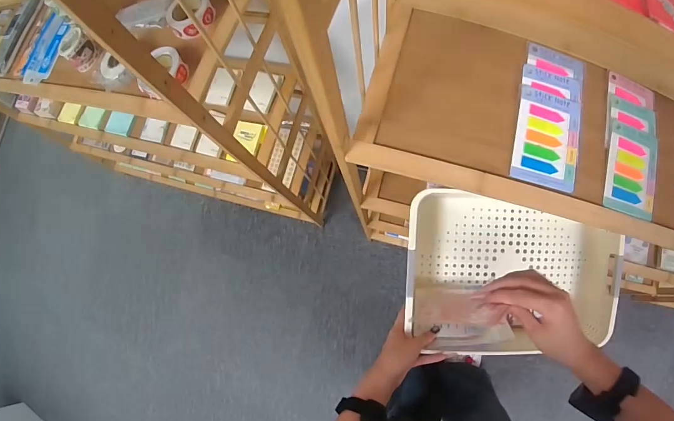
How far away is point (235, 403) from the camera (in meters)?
1.203

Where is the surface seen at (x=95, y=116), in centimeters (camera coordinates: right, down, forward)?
(-56.0, -20.9, 73.2)

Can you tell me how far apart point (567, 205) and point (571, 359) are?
0.553 ft

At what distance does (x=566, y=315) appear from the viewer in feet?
1.120

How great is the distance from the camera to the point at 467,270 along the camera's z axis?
61.8 cm

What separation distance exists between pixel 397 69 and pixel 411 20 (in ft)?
0.226

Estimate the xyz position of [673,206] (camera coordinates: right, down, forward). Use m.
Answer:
(0.403, -0.005, 0.331)

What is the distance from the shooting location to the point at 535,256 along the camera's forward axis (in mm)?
600

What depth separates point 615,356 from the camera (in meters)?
1.126

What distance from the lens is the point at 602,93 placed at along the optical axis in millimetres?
364

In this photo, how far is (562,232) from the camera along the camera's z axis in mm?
589

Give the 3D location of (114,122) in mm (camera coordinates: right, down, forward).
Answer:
(-492, -187, 721)

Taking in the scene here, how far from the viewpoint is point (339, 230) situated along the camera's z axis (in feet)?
4.294

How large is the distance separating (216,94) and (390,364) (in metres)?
0.587

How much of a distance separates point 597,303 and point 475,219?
0.264 metres

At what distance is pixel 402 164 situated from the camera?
37.9 cm

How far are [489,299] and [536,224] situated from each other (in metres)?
0.280
